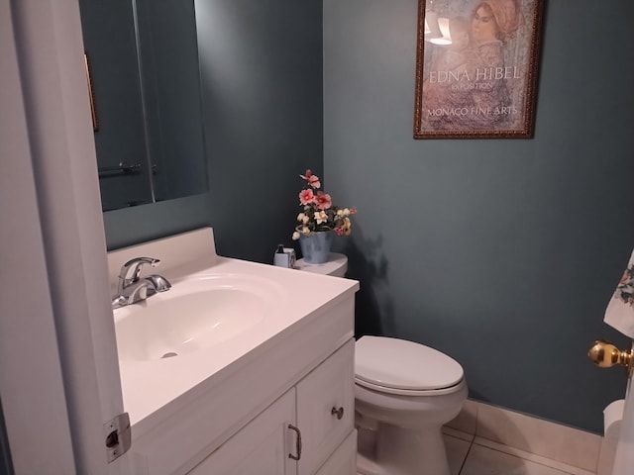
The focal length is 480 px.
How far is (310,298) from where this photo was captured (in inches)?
45.6

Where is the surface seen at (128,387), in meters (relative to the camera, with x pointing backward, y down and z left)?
(-0.77, 0.24, 0.31)

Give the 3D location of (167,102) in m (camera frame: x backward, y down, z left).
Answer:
(-1.40, -0.40, 0.44)

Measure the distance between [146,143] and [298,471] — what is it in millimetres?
958

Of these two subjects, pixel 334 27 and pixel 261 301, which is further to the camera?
pixel 334 27

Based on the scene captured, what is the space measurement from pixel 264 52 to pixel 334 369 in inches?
44.6

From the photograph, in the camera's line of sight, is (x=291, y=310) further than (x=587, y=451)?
No

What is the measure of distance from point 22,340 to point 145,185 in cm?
101

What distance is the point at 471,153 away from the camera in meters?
1.81

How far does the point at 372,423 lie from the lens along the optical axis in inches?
79.7

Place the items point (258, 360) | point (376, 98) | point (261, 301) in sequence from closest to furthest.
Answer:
point (258, 360) → point (261, 301) → point (376, 98)

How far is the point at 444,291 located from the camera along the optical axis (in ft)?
6.46

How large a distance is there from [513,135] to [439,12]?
53 centimetres

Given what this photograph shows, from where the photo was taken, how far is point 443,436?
202 cm

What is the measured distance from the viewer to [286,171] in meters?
1.89

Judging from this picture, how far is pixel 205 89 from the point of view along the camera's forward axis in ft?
4.86

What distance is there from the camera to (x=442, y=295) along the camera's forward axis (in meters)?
1.98

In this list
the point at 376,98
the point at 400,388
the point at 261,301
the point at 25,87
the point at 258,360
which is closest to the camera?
the point at 25,87

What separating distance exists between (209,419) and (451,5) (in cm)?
162

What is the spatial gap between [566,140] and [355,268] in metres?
0.98

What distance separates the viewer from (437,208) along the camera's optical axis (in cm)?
191

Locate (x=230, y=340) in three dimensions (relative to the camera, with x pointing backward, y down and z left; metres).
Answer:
(-0.94, 0.20, 0.17)

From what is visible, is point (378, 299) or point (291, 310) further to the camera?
point (378, 299)
